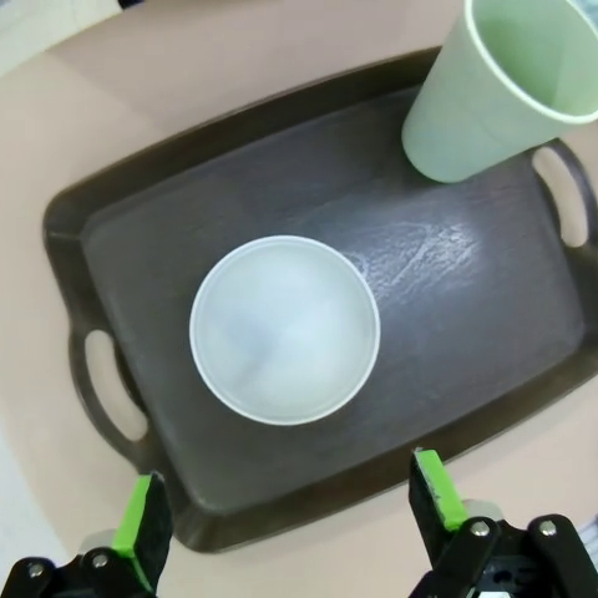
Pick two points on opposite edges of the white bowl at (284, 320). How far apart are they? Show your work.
Physical span ~ 12.4 cm
Opposite edges: (284, 236), (284, 424)
Span in pixels = 424 - 236 = 188 px
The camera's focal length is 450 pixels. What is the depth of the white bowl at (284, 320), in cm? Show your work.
Distance from the camera = focal length * physical span / span in pixels = 450 * 12.4 / 188 = 29.7 cm
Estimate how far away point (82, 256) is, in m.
0.310
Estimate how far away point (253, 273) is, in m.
0.295
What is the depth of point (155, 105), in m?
0.311
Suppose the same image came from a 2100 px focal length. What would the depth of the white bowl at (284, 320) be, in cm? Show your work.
Distance from the camera = focal length * physical span / span in pixels = 2100 * 12.4 / 188 = 138.5 cm
